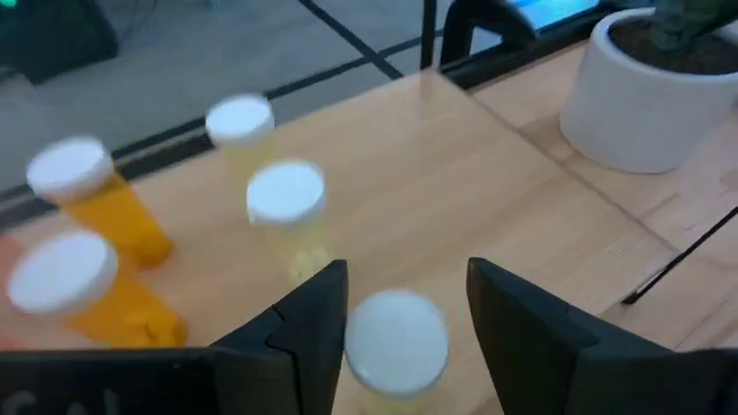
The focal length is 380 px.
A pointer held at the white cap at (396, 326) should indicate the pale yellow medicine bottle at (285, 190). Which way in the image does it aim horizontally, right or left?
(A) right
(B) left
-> (B) left
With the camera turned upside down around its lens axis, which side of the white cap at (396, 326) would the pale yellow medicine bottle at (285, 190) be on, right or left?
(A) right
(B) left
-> (A) right
